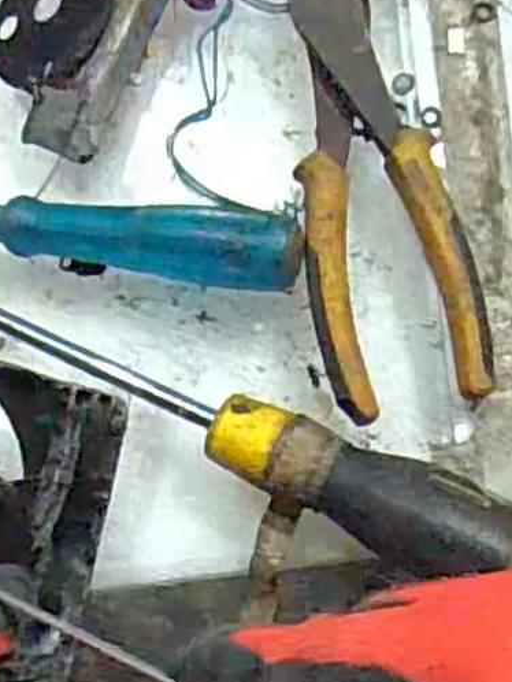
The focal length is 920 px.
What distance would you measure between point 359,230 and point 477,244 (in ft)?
0.141

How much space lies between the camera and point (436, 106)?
0.344 meters

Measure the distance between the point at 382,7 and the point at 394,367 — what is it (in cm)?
14.3

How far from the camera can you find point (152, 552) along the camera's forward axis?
0.334m

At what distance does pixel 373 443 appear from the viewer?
324 millimetres

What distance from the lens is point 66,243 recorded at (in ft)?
1.104

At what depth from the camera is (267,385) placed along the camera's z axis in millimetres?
332

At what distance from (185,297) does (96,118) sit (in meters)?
0.070

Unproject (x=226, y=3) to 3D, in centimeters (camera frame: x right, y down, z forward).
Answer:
(-1.1, -12.6, 35.4)

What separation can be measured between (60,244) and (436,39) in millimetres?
159

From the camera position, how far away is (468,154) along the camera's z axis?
33.7cm

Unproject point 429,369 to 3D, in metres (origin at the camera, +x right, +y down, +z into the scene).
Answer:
(0.064, 0.010, 0.337)

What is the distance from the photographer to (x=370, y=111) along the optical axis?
33.3cm

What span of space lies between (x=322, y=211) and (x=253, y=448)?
8.7 centimetres

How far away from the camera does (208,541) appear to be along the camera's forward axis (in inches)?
13.35

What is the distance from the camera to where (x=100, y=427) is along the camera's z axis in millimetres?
312

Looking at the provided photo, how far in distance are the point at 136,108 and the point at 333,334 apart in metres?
0.117

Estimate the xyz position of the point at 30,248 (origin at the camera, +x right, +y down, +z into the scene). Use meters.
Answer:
(-0.081, -0.033, 0.340)
